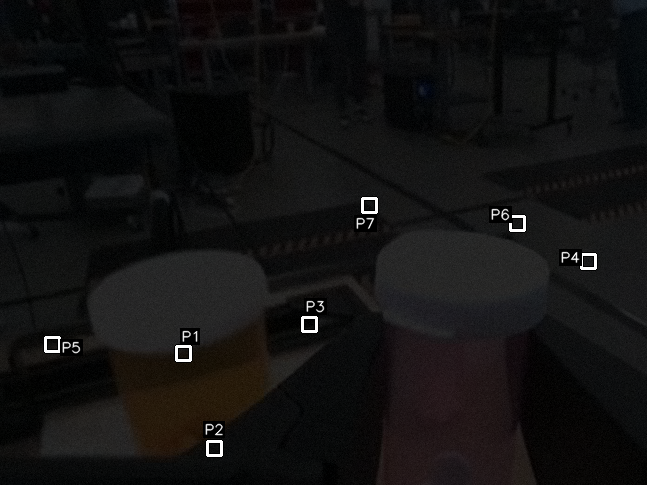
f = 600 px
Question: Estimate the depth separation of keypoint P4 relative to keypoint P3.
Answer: 1.994 m

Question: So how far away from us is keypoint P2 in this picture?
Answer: 0.064 m

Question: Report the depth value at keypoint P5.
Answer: 0.564 m

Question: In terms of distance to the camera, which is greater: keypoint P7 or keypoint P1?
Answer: keypoint P7

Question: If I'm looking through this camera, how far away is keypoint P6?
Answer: 2.968 m

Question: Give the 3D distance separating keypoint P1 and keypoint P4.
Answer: 2.676 m

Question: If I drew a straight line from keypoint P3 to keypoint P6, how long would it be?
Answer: 2.626 m

